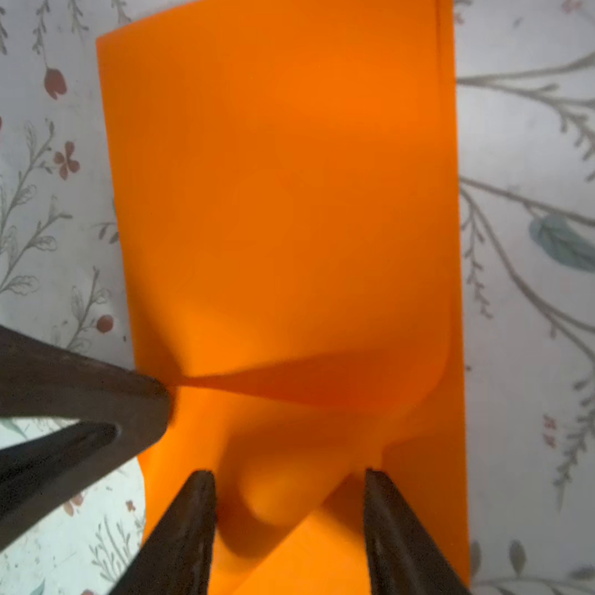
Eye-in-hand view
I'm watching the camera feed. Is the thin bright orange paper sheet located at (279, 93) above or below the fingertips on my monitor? Above.
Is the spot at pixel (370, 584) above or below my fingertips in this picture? Below.
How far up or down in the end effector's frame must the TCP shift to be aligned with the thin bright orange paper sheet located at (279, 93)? Up 8.4cm.
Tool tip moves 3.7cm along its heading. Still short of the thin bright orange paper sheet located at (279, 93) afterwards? Yes.
